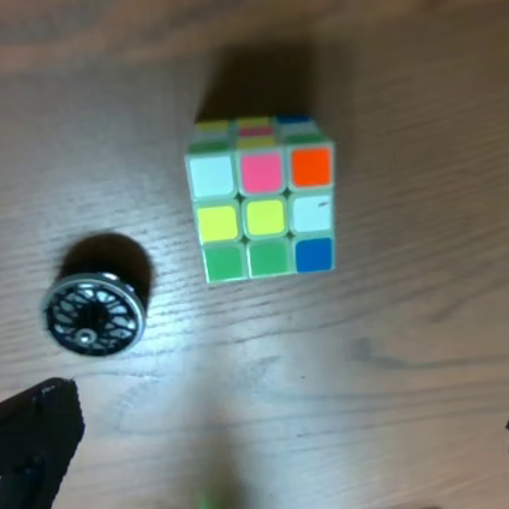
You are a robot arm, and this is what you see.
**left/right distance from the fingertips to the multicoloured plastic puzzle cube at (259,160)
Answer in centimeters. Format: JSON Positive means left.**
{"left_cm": 1.2}

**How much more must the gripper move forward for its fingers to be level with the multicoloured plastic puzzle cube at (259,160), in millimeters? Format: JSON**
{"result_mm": 97}

